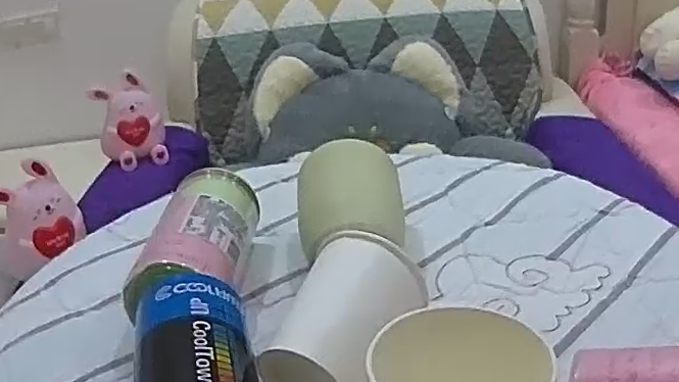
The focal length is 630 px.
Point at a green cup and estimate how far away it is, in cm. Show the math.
Position in the image: (348, 187)
Edge pixels: (298, 204), (400, 189)
Size in the image = √((400 − 298)² + (204 − 189)²) = 103 px
True size ≈ 7.1 cm
Depth = focal length × true size ÷ size in the image = 630 × 7.1 ÷ 103 = 43.4 cm
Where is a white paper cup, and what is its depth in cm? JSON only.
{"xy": [462, 381], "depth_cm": 25.9}
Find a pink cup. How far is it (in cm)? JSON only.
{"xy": [661, 381], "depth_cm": 24.4}
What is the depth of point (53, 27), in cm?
129.6
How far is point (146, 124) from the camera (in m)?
1.00
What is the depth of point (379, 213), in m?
0.41
